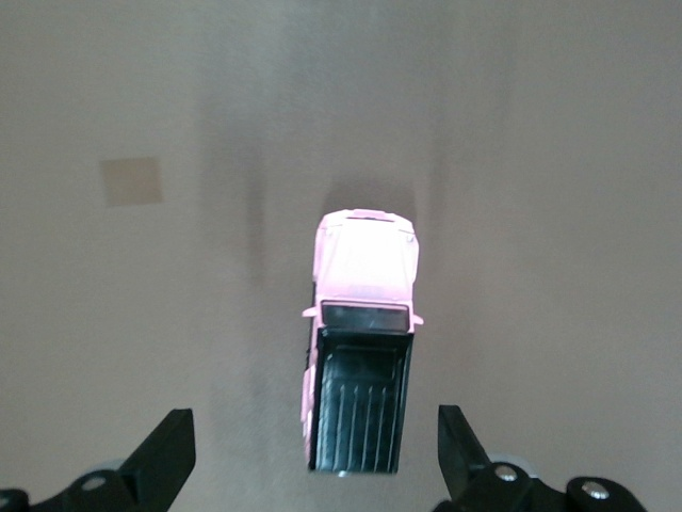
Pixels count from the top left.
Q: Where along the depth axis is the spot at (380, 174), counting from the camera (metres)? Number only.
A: 0.218
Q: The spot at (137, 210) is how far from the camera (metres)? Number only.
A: 0.214
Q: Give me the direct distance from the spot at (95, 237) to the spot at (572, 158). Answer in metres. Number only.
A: 0.258
